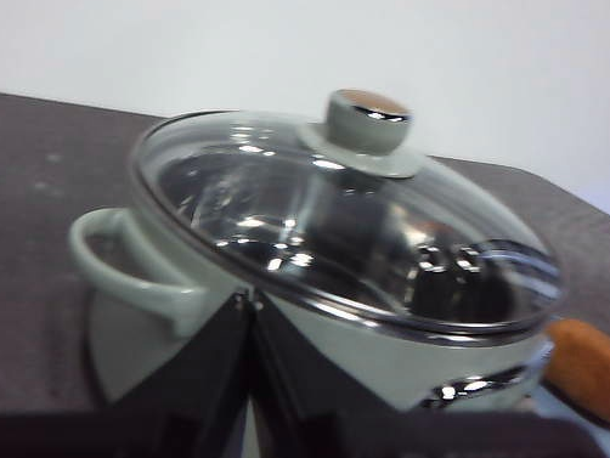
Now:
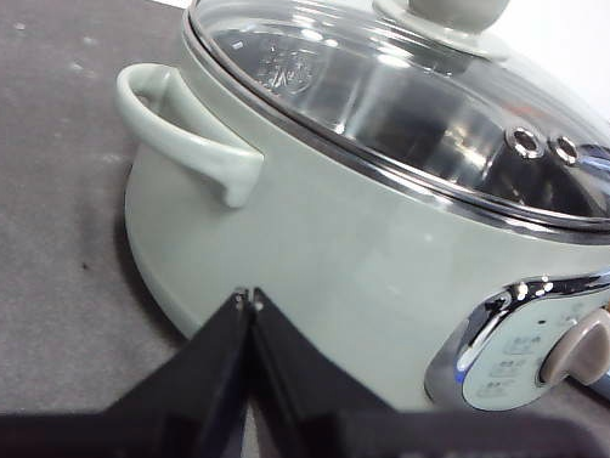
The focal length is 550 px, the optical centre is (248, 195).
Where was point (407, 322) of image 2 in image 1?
hidden
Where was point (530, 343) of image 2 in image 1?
hidden
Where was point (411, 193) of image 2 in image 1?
[339, 319]
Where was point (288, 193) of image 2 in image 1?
hidden
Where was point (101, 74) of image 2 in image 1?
[65, 191]
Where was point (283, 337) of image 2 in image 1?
on the gripper
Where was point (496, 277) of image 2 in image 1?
[425, 382]
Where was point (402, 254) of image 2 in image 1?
hidden
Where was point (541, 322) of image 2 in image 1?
hidden
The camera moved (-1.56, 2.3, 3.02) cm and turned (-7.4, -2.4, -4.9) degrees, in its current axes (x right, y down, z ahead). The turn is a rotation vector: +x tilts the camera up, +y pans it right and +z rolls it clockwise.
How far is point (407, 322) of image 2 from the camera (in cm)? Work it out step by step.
Match in image 1: hidden, so can't triangulate
Estimated depth ~ 20.8 cm
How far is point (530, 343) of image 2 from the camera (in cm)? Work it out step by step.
Match in image 1: hidden, so can't triangulate
Estimated depth ~ 22.3 cm
